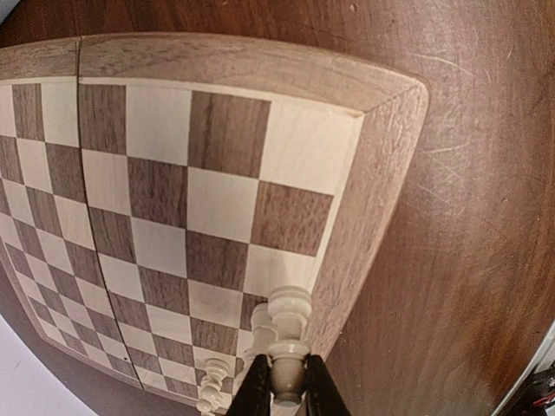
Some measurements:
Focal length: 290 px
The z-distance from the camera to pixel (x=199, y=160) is 0.11 m.
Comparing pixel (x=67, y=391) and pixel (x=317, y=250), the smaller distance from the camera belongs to pixel (x=317, y=250).
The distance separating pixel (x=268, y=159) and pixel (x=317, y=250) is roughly 0.04 m.
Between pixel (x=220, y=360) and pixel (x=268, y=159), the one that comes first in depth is pixel (x=268, y=159).
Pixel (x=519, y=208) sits 0.13 m from the camera.
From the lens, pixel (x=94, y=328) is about 0.19 m away.
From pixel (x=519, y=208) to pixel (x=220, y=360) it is 0.21 m.
